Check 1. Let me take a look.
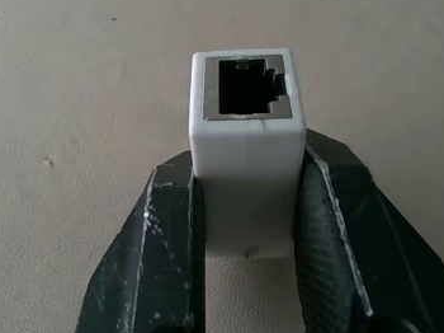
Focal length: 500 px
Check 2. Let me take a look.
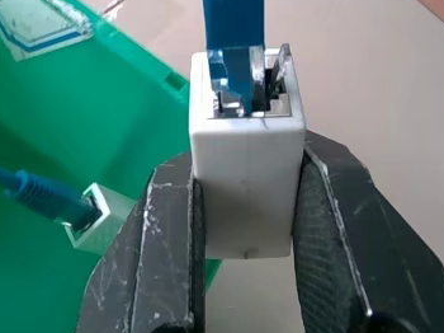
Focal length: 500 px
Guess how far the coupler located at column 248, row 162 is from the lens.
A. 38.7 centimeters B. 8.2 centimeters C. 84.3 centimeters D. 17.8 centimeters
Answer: B.
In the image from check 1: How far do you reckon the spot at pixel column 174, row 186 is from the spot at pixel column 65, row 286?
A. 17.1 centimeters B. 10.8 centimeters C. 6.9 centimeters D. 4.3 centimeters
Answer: D.
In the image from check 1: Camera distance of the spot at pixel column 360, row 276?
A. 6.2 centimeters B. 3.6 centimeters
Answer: A.
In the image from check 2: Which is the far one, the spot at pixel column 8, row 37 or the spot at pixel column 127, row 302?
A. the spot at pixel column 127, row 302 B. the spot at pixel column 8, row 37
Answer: B.
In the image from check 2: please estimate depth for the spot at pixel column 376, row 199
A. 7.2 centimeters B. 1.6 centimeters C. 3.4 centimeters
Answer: A.
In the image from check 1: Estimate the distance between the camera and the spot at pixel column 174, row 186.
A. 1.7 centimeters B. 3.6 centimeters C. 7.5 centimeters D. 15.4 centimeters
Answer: C.
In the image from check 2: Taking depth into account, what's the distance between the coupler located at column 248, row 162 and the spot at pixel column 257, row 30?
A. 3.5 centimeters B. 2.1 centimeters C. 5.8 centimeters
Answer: B.
